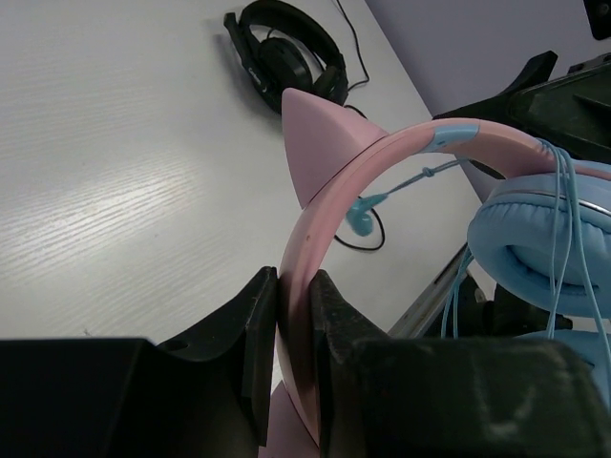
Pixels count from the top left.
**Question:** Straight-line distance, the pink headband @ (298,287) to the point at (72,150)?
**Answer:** 29.5 cm

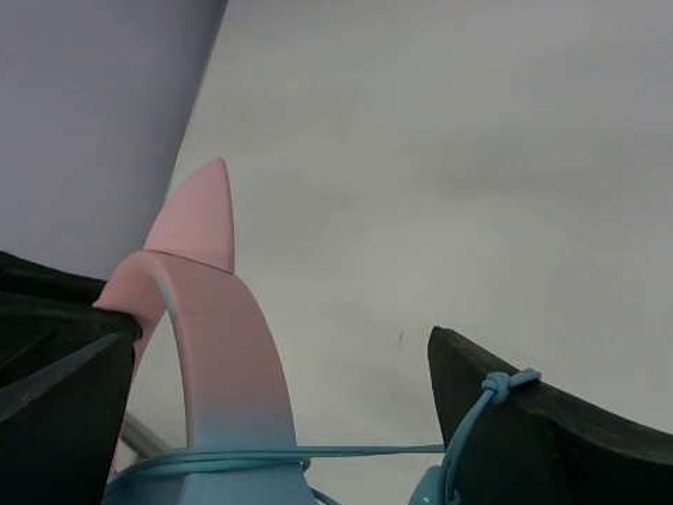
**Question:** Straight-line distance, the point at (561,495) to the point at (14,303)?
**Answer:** 22.0 cm

